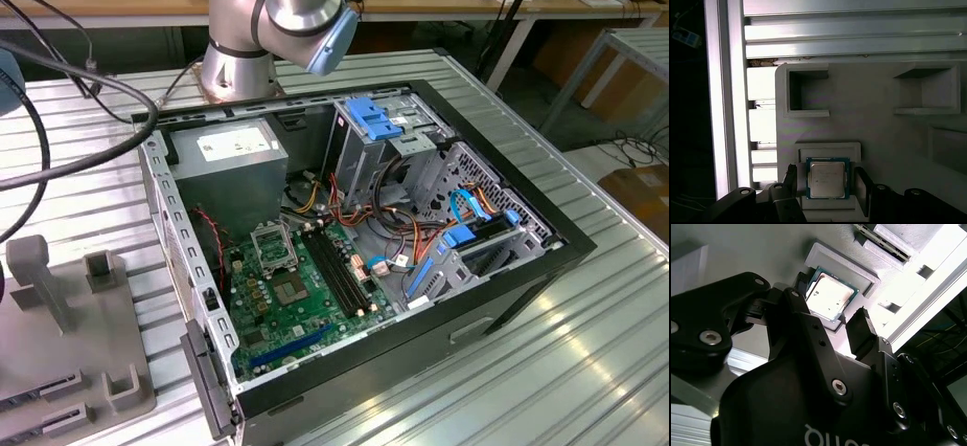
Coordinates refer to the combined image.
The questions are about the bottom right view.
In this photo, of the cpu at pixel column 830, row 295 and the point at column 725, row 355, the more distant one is the cpu at pixel column 830, row 295.
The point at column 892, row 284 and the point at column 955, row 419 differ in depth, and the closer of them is the point at column 955, row 419.
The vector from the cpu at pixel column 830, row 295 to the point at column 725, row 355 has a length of 10 cm.
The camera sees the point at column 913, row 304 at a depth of 17 cm.
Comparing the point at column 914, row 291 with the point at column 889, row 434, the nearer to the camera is the point at column 889, row 434.
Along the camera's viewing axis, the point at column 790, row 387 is 7 cm out.
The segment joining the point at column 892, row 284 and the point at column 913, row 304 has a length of 3 cm.
